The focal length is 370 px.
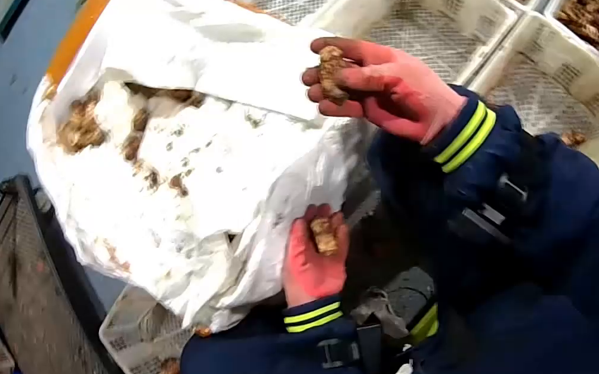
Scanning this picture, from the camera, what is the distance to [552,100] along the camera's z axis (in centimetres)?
77.9

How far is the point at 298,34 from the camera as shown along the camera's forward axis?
49.9 cm

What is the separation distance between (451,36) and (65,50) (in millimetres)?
958

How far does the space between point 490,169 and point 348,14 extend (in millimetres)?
680

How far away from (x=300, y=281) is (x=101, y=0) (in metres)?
0.674

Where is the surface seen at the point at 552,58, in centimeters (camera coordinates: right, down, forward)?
(65.3, -33.4, 74.6)

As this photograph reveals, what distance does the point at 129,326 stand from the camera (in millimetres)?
948

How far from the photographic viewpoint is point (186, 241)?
0.516 metres

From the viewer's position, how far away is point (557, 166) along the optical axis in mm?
278

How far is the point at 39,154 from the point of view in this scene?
592mm

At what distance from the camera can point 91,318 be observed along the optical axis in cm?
92.0

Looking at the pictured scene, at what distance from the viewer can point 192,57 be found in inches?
22.61

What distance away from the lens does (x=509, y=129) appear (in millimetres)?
288

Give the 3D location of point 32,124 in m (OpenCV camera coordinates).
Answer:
(-0.558, -0.122, 0.605)

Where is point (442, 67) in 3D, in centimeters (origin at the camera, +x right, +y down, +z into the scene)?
(37.3, -31.5, 87.7)
